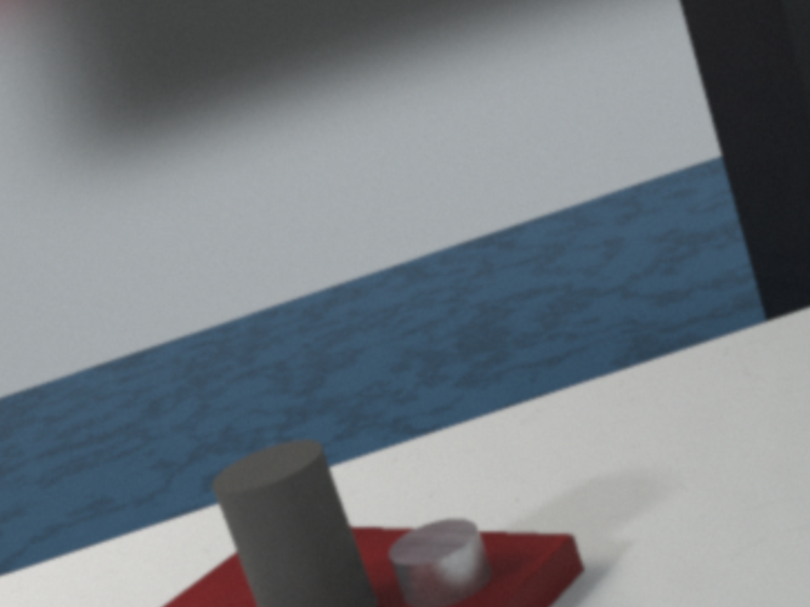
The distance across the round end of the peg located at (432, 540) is 2.8 cm.
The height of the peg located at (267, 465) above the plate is 5.3 cm.
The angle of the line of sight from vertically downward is 78°.
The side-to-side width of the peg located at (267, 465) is 3.5 cm.
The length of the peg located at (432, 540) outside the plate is 1.5 cm.
